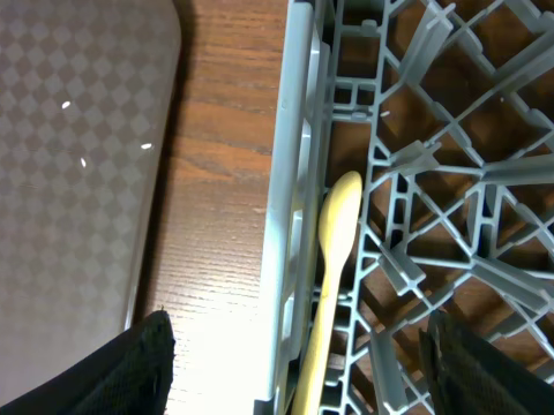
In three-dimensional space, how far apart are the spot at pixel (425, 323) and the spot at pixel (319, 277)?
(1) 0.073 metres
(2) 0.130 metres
1
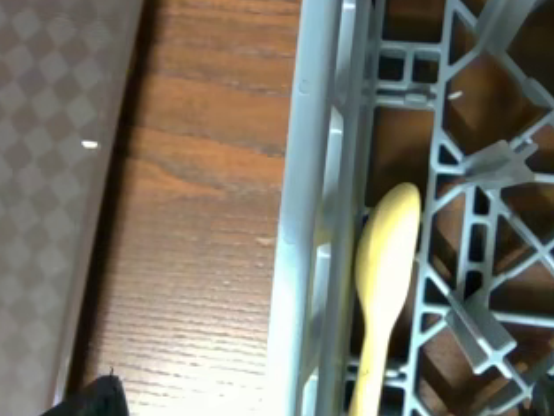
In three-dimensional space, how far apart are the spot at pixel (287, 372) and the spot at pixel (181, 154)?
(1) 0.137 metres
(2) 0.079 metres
1
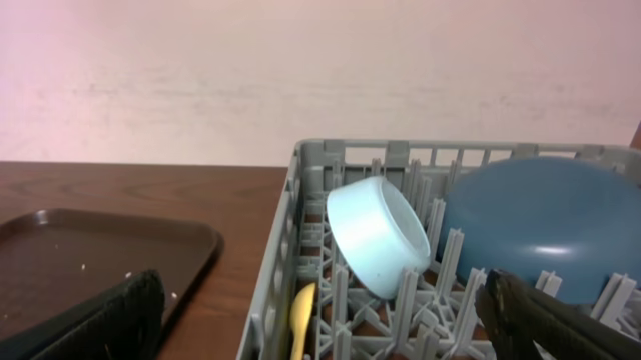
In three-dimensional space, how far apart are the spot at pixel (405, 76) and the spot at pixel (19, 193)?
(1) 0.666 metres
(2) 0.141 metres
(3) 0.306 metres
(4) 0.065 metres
1
